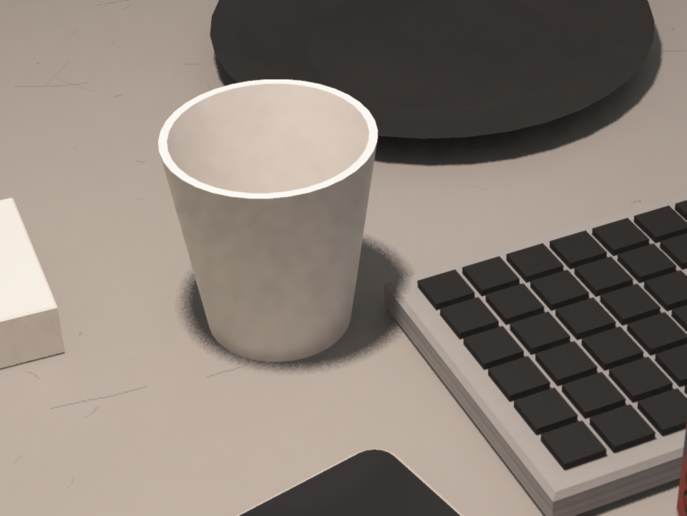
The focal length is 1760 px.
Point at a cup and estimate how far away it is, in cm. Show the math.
Pixel: (273, 241)
Edge pixels: (251, 81), (327, 347)
Size in pixels = sqrt((327 - 251)**2 + (347 - 81)**2) = 277 px
Real size ~ 10.3 cm
Depth = focal length * real size / size in pixels = 1760 * 10.3 / 277 = 65.4 cm
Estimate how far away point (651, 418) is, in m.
0.60
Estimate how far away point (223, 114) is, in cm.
65.6
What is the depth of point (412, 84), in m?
0.80
